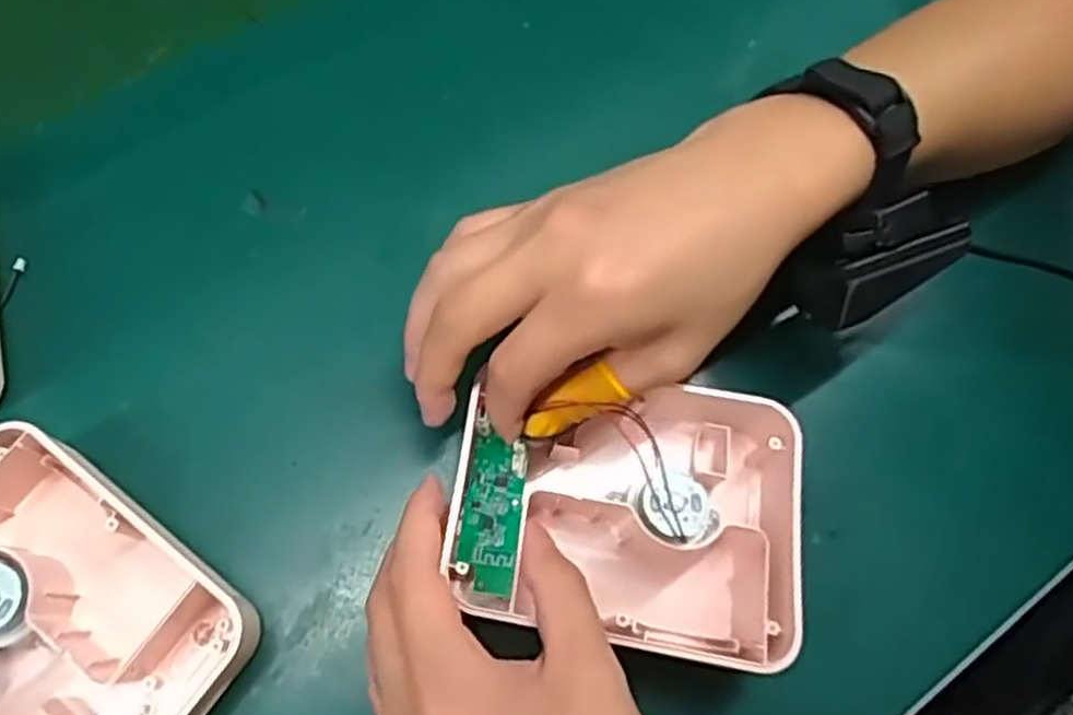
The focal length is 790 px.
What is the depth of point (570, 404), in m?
0.286
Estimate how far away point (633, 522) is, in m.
0.291
